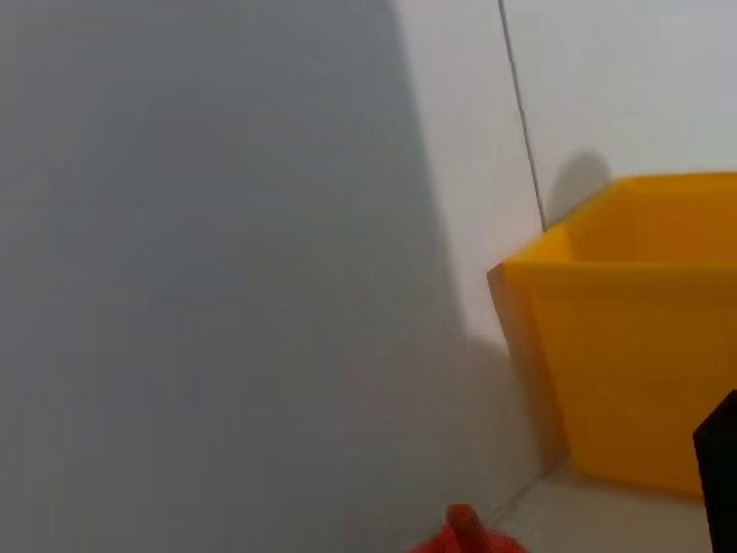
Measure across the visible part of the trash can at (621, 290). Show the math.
Physical size ≈ 16.9 cm
Endpoints: (621, 180), (621, 481)
Size in pixels = 481 - 180 = 301 px
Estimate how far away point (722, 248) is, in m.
0.512
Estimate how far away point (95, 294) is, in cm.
32.7
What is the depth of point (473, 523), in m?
0.438
